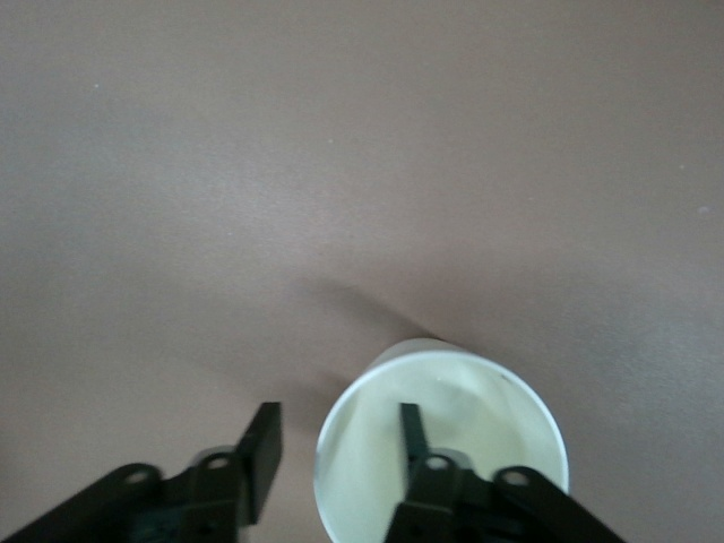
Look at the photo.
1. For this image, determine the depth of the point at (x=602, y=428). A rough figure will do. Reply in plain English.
Estimated at 21 centimeters.
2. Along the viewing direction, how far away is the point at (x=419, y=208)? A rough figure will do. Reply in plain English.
It's about 21 centimeters away.
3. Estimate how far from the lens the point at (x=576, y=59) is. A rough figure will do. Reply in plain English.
Roughly 20 centimeters from the viewpoint.
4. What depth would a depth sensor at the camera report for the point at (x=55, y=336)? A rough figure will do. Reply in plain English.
23 centimeters, roughly.
